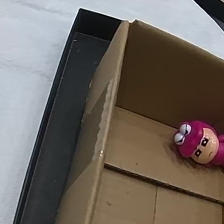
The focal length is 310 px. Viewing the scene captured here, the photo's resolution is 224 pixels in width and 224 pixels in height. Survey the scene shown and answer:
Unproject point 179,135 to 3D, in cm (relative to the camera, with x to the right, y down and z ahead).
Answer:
(5.8, 1.9, 26.0)

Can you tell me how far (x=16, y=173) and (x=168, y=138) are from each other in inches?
5.47

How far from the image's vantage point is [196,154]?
25.6 cm

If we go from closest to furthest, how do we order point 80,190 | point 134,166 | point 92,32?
point 80,190 → point 134,166 → point 92,32

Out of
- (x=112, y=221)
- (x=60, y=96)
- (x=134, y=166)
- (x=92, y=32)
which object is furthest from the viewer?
(x=92, y=32)

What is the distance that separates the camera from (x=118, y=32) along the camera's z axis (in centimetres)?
21.6

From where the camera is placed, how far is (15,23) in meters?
0.34

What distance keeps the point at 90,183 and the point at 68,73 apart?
0.18 m

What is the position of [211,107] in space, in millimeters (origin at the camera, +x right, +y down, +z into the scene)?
(87, -7, 265)

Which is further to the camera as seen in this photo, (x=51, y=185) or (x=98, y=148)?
(x=51, y=185)

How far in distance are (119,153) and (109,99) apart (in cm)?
9.0

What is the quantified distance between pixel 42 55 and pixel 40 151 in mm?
118

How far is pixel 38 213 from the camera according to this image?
21.0 cm

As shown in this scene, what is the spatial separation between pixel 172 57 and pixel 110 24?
0.421 feet

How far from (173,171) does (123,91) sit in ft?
0.27

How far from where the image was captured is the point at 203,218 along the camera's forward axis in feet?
0.81

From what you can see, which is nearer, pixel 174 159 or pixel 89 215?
pixel 89 215

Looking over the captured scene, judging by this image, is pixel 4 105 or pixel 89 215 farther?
pixel 4 105

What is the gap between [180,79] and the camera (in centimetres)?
24.8

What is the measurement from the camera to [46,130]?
25.4 cm

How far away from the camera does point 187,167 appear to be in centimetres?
26.9

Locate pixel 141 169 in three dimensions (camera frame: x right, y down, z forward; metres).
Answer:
(0.025, 0.046, 0.251)

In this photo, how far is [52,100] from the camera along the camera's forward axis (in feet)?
0.84
